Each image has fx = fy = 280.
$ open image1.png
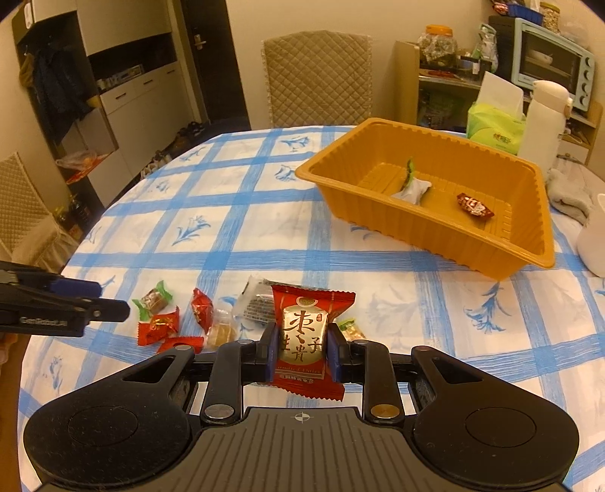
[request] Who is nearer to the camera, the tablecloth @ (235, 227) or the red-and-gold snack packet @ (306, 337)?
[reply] The red-and-gold snack packet, by the look of it.
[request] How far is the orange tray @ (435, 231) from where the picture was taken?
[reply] Approximately 245 millimetres.
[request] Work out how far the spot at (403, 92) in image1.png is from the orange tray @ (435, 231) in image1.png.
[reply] I get 1005 millimetres.
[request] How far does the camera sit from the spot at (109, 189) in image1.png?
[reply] Its depth is about 1773 millimetres.
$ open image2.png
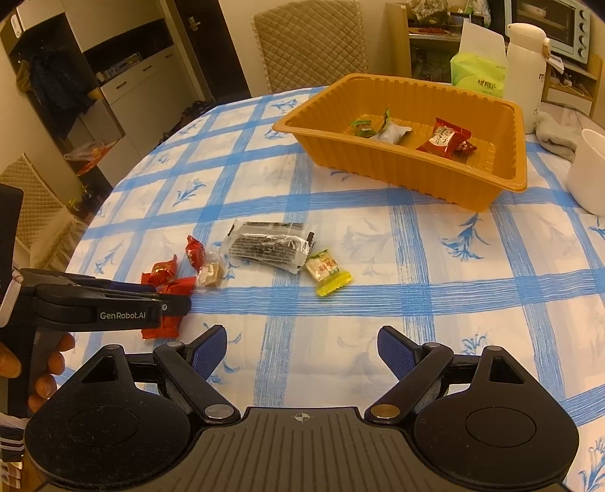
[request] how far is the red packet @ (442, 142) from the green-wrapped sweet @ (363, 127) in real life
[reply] ~118 millimetres
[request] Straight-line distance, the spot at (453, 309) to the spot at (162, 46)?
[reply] Looks like 3290 millimetres.
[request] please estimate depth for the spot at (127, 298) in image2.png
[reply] Close to 149 millimetres.
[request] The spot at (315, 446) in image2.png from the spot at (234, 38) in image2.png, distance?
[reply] 1519 millimetres or so.
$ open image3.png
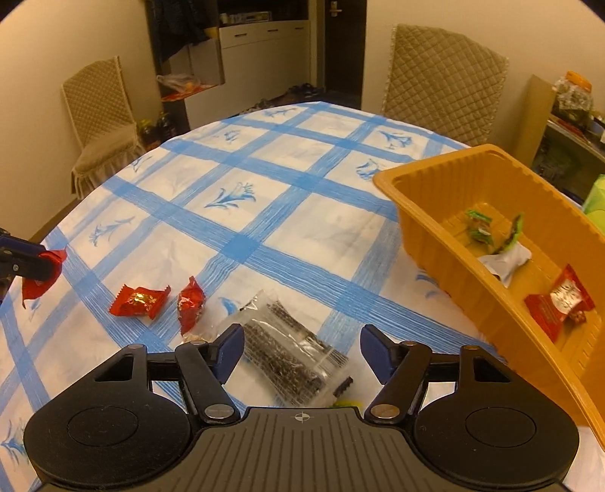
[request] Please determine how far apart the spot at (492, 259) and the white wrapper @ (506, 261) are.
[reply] Around 21 millimetres.
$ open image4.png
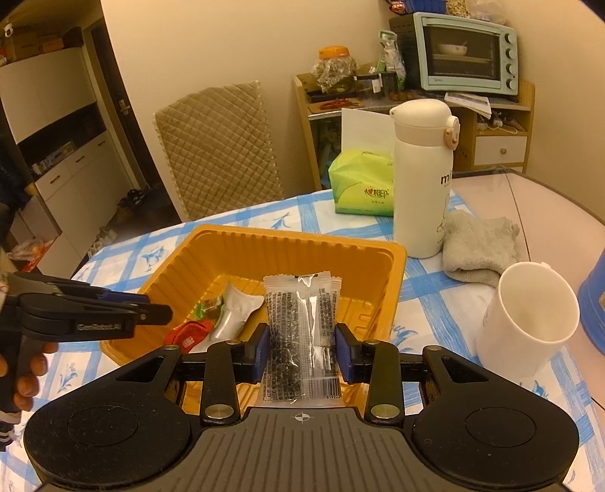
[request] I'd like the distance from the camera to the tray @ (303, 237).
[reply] Approximately 304 millimetres.
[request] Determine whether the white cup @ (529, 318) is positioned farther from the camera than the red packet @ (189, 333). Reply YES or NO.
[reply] NO
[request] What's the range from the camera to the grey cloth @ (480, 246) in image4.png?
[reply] Looks like 296 millimetres.
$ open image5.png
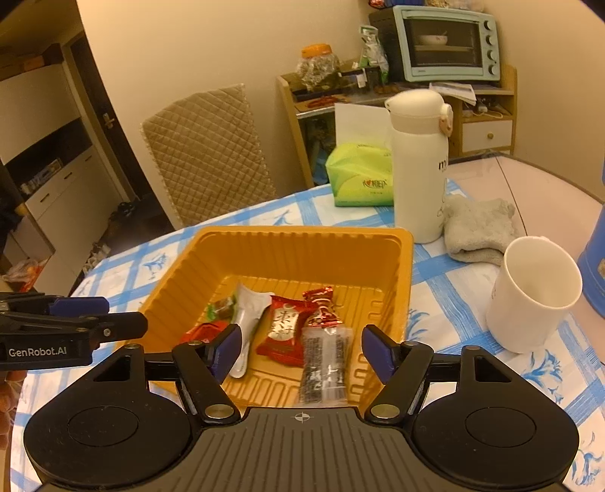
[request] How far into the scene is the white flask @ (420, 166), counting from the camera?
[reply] About 274 millimetres from the camera.
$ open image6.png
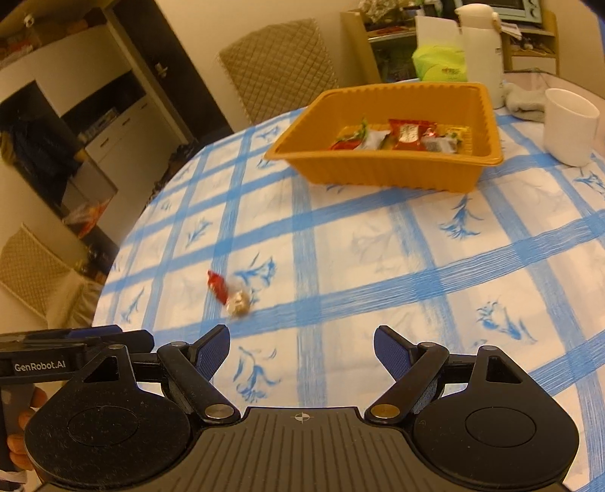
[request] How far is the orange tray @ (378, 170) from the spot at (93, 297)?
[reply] 1725 millimetres
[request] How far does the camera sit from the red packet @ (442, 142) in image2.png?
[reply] Maybe 280 millimetres.
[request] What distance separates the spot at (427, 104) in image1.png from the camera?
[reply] Roughly 1061 millimetres from the viewpoint.
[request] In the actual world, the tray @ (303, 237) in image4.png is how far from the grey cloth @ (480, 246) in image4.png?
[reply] Around 217 millimetres, point to point.
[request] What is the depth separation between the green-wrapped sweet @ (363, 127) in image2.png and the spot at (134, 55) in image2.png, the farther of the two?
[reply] The spot at (134, 55) in image2.png sits 1454 millimetres further back.
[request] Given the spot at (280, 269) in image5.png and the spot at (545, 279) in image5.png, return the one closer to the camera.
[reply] Pretty sure it's the spot at (545, 279) in image5.png.
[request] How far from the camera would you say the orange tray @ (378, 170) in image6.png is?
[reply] The orange tray @ (378, 170) in image6.png sits about 296 millimetres away.
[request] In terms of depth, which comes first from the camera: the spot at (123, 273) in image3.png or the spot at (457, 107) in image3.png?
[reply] The spot at (123, 273) in image3.png is nearer the lens.
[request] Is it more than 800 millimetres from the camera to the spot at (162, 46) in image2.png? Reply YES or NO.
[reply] YES
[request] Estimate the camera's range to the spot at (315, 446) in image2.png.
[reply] Depth: 47 millimetres.
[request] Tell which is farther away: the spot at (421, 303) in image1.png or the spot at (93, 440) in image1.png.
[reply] I think the spot at (421, 303) in image1.png.
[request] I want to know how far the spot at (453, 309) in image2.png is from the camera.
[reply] 201 millimetres.
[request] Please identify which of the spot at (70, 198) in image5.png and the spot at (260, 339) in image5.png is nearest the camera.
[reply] I'd say the spot at (260, 339) in image5.png.
